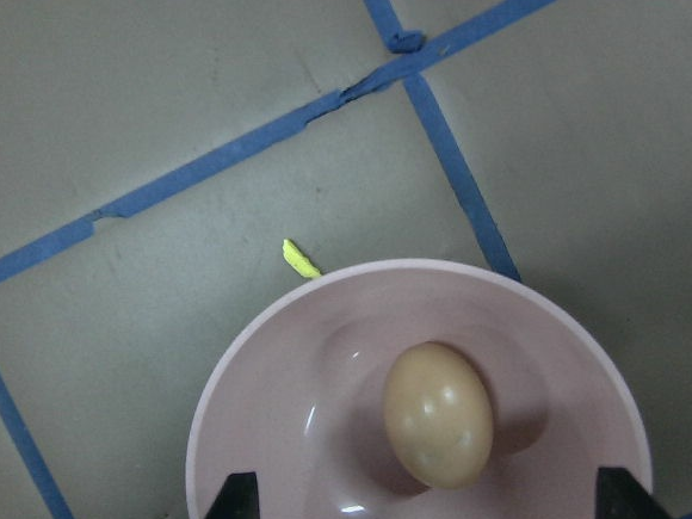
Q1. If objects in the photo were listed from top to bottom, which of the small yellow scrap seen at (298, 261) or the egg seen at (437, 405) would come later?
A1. the egg

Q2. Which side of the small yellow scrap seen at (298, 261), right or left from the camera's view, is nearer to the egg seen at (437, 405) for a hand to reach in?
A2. right

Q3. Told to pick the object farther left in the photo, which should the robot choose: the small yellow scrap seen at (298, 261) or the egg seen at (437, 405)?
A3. the small yellow scrap

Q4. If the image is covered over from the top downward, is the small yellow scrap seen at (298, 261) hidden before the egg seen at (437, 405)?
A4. yes

